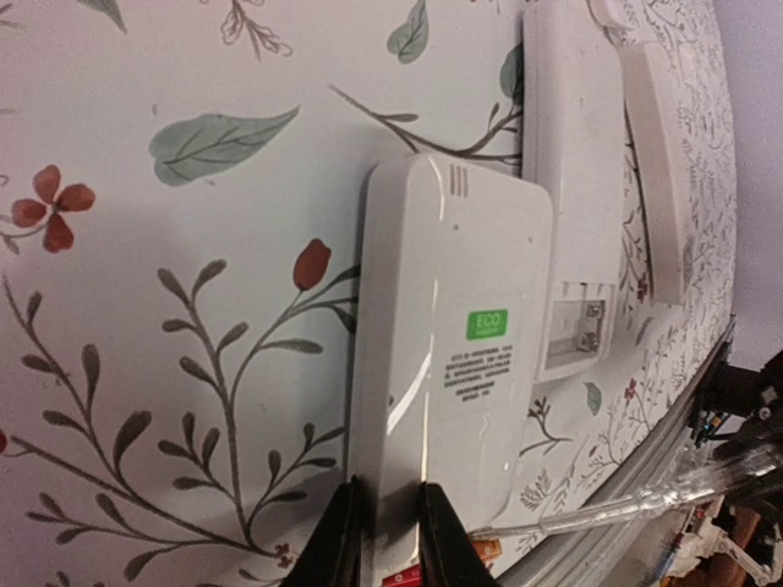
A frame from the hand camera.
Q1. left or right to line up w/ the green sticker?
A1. Right.

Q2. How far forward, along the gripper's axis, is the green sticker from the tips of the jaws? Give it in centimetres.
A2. 2 cm.

